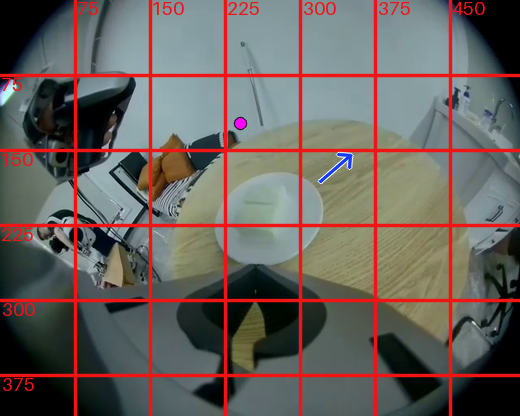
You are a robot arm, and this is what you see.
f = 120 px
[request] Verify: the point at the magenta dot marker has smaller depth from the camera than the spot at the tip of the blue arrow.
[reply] nope
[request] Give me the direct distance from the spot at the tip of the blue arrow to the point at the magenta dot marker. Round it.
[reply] 86 cm
